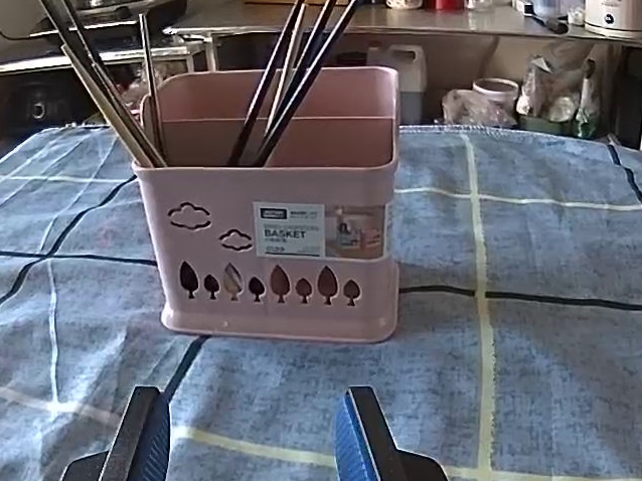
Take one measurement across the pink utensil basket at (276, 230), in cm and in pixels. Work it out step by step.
Physical size ≈ 13.8 cm
Edges: (144, 205), (389, 205)
Size in the image = 389 - 144 = 245 px
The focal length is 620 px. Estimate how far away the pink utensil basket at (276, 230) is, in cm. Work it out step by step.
Distance = focal length × physical size / size in the image = 620 × 13.8 / 245 = 34.9 cm
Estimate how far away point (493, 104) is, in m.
1.49
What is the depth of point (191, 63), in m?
1.36
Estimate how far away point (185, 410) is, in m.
0.32
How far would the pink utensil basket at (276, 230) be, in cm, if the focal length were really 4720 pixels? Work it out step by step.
Distance = focal length × physical size / size in the image = 4720 × 13.8 / 245 = 265.9 cm
